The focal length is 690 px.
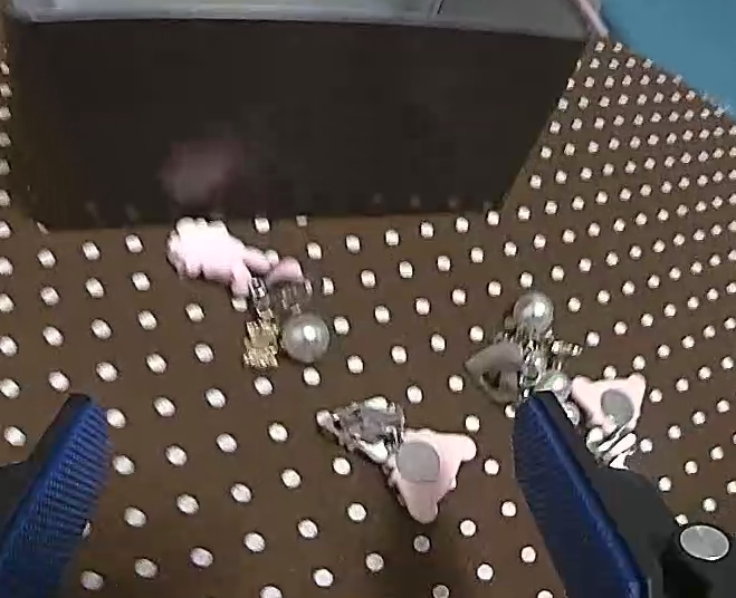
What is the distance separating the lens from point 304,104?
15.7 centimetres

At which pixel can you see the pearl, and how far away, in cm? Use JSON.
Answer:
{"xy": [308, 336], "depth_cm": 16.4}

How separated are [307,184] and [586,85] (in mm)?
156

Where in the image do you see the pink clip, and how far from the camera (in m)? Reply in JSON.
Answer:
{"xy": [426, 468], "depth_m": 0.154}

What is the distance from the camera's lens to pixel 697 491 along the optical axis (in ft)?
0.569

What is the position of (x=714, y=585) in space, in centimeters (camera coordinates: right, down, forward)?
(4.0, 3.4, 6.8)

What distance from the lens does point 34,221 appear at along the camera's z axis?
171mm

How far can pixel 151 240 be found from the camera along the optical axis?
17.7cm

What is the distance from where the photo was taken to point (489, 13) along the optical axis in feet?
0.678

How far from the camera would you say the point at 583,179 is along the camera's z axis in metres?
0.236

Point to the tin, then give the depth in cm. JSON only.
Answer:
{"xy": [280, 105], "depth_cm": 15.6}

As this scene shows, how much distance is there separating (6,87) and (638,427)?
22.0 cm

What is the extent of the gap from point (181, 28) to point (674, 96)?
0.244m

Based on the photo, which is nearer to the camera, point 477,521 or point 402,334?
point 477,521

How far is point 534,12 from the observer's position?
0.183 metres

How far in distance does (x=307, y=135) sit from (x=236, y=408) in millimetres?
68

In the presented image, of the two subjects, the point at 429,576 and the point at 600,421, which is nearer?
the point at 429,576

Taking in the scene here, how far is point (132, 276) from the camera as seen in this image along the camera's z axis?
0.170m

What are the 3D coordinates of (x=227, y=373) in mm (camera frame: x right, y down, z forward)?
(-33, 18, 162)

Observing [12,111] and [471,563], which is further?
[12,111]
